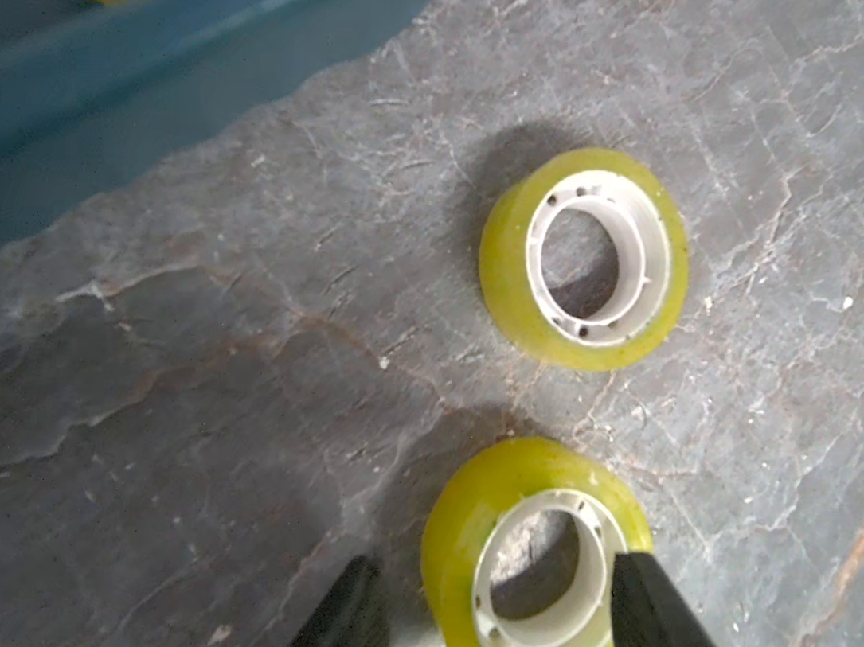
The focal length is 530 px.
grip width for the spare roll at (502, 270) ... 4.8cm
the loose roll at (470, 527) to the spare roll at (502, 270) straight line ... 5.0cm
